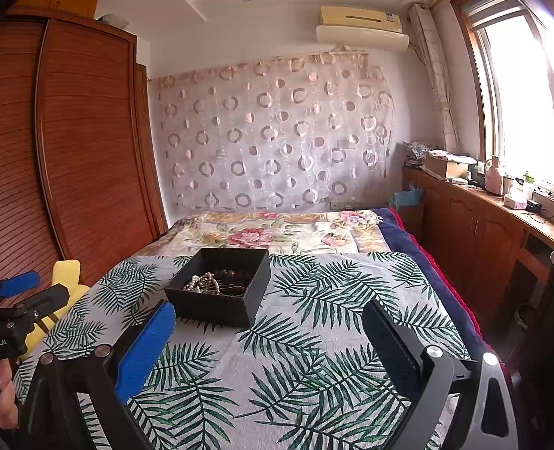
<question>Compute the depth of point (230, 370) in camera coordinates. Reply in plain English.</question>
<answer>The camera sees point (230, 370) at a depth of 0.23m.</answer>
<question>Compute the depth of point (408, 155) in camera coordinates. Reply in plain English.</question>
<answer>The camera sees point (408, 155) at a depth of 1.92m.</answer>
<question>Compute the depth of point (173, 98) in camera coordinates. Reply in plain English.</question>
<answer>The camera sees point (173, 98) at a depth of 1.94m.</answer>
